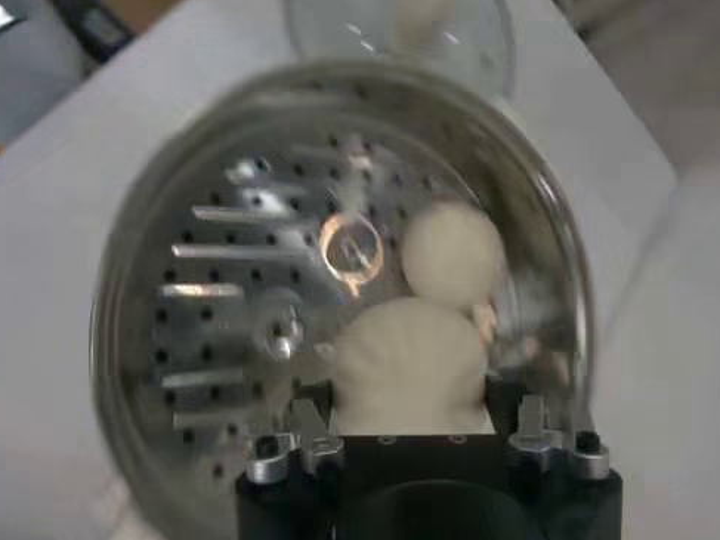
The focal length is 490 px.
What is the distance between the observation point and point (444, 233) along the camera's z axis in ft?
1.035

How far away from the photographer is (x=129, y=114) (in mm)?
430

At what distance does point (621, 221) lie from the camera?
0.653 meters

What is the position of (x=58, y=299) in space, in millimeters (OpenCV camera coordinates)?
(-237, 23, 395)

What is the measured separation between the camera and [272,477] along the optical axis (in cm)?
14.3

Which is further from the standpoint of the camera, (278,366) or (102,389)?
(278,366)

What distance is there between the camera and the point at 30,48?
0.873 metres

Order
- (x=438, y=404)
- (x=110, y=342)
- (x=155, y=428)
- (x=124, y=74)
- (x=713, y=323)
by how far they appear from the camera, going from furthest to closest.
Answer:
(x=713, y=323), (x=124, y=74), (x=155, y=428), (x=110, y=342), (x=438, y=404)

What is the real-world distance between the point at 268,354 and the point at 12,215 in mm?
246

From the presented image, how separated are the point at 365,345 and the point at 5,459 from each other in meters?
0.320

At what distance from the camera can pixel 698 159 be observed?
0.716 m

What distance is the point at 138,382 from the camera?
10.55 inches

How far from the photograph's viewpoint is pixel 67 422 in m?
0.389

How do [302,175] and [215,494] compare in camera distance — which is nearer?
[215,494]

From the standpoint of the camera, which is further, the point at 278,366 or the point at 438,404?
the point at 278,366

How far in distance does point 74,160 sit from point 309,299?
244 mm

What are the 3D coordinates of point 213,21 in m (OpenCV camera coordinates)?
(-0.136, -0.232, 0.466)

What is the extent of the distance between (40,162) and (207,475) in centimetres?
28.7

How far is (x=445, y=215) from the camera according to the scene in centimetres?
32.3

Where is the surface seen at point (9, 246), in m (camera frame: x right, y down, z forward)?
(-0.268, -0.018, 0.387)

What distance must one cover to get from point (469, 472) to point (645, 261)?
633mm

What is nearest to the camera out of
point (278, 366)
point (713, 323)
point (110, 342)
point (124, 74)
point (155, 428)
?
point (110, 342)

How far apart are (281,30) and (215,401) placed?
0.373 metres
